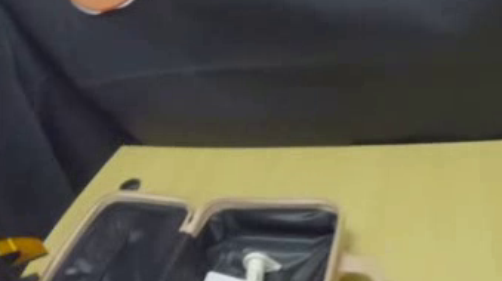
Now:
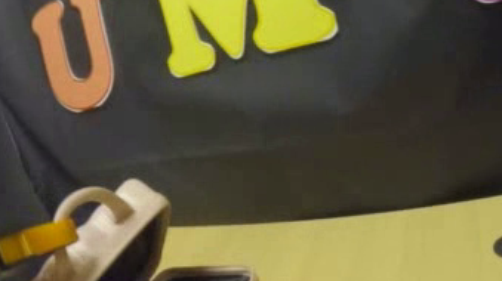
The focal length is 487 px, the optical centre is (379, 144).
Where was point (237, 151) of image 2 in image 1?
[297, 64]
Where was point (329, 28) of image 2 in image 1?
out of view
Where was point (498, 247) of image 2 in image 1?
out of view
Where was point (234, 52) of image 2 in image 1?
out of view
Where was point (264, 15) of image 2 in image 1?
out of view
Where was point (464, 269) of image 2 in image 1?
out of view
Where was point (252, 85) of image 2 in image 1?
out of view
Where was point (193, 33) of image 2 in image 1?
out of view
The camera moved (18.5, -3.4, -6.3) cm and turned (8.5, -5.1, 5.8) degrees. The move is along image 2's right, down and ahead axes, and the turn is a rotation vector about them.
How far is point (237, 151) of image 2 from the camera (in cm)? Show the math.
In image 1: (297, 64)
Lens distortion: too large to triangulate
Depth by eye ≈ 85.8 cm
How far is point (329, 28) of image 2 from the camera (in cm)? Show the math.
In image 1: out of view, so can't triangulate
Depth by eye ≈ 73.8 cm
